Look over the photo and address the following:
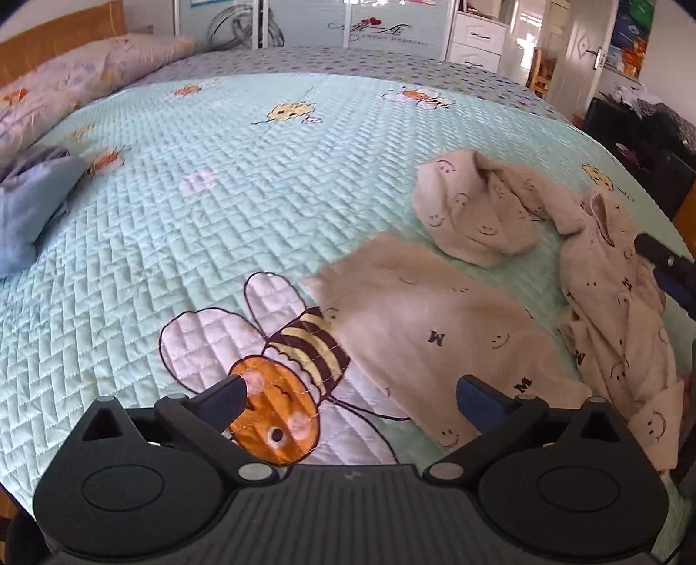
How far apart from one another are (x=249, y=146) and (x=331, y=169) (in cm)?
12.7

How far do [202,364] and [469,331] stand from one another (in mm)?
170

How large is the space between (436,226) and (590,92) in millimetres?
2493

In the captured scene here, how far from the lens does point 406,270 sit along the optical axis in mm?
231

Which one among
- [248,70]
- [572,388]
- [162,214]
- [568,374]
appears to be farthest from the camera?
[248,70]

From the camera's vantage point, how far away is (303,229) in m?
0.274

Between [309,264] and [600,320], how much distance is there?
0.758 feet

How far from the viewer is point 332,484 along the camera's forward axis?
5.6cm

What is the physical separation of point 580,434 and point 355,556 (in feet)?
0.211

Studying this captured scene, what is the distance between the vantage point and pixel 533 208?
1.006ft

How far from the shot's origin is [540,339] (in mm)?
192

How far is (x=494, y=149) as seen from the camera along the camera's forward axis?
1.443 feet

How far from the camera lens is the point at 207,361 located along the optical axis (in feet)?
0.613

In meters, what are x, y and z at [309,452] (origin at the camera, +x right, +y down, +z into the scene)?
(-0.023, 0.082, 0.158)

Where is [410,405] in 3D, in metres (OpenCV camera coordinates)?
(0.033, 0.061, 0.177)

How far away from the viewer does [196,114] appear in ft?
1.567

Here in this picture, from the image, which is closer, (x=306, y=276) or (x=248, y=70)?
(x=306, y=276)

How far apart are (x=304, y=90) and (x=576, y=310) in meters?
0.637

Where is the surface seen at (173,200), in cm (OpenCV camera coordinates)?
(-18.9, -10.4, 29.5)

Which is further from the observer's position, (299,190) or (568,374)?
(299,190)

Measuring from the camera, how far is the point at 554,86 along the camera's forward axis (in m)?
2.038

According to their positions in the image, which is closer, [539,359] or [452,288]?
[539,359]

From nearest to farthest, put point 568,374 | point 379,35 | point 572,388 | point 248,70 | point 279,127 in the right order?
point 572,388 < point 568,374 < point 279,127 < point 248,70 < point 379,35
